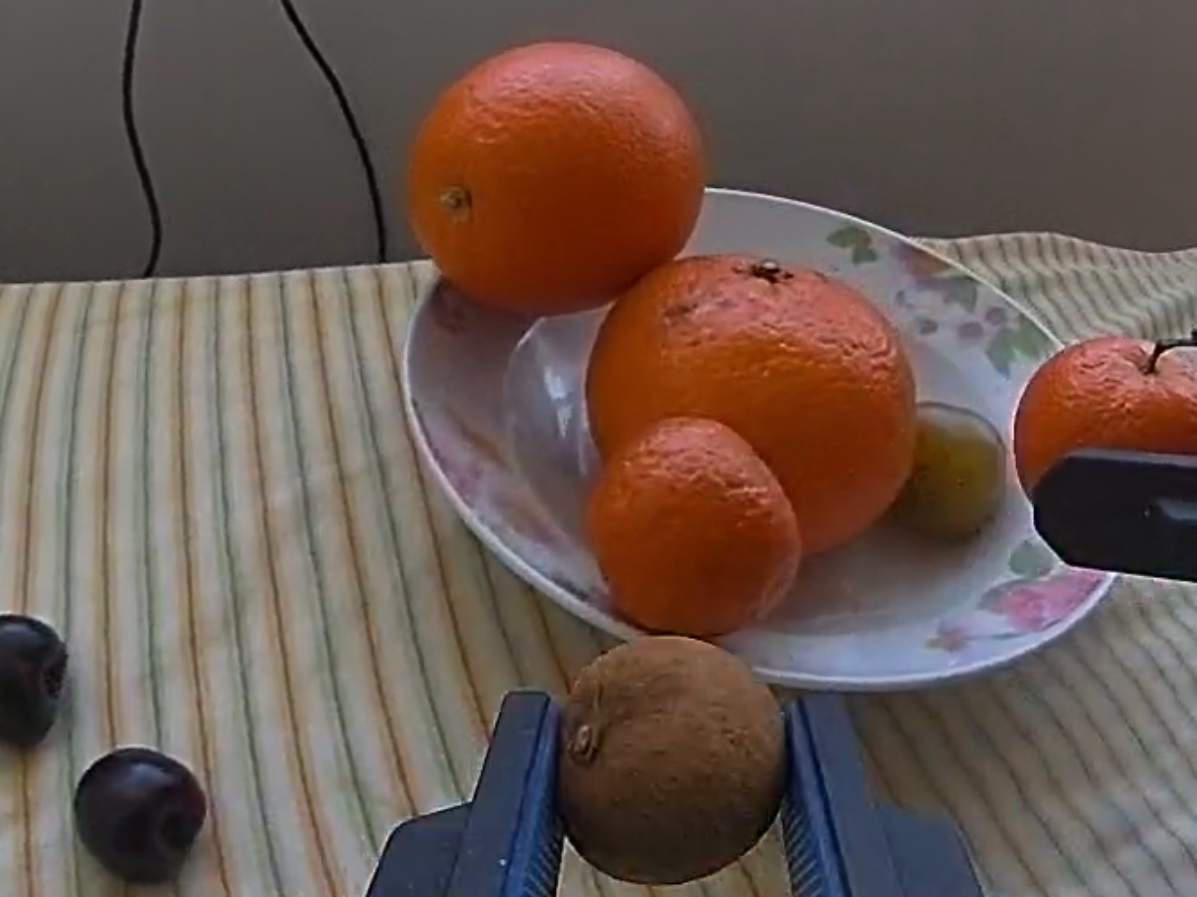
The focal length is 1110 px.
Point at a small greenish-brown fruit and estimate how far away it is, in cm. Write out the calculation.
Pixel: (670, 774)
Endpoints: (560, 760), (785, 760)
Size in pixels = 785 - 560 = 225 px
Real size: about 2.2 cm
Distance from the camera = focal length * real size / size in pixels = 1110 * 2.2 / 225 = 10.9 cm
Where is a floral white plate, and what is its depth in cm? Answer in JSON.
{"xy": [889, 612], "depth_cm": 23.3}
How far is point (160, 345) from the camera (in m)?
0.271
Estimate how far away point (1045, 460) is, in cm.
16.3
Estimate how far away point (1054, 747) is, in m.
0.230
